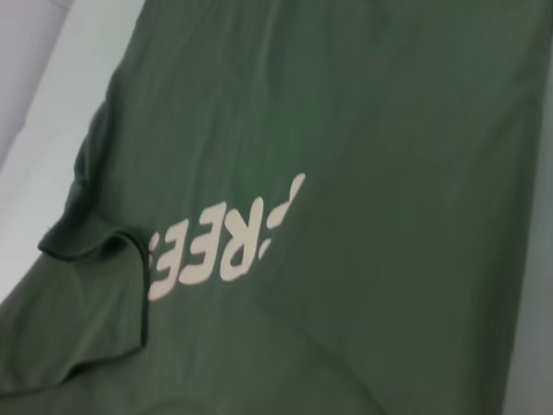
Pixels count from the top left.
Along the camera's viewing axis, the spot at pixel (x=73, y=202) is 60.8 centimeters out.
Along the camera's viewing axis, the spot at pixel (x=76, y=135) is 78.0 centimeters out.
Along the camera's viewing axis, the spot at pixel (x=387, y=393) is 28.5 centimeters out.
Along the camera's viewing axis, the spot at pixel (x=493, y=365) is 26.7 centimeters out.
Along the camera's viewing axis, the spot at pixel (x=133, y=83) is 68.3 centimeters out.
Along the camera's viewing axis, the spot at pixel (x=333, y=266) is 33.9 centimeters out.
